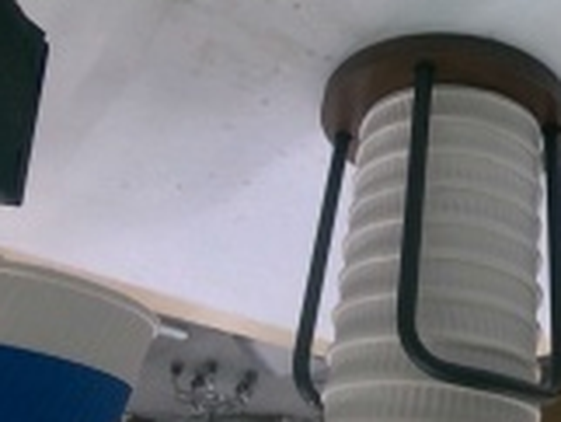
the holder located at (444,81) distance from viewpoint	11.3 in
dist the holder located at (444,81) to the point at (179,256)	11.5 in
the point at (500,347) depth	9.7 in
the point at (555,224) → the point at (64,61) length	8.7 in
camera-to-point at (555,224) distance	11.0 in
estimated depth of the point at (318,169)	15.5 in
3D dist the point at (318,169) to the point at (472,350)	6.7 in
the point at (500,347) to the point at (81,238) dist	14.1 in
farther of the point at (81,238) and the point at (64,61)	the point at (81,238)
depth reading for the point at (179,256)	21.1 in
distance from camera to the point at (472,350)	9.6 in
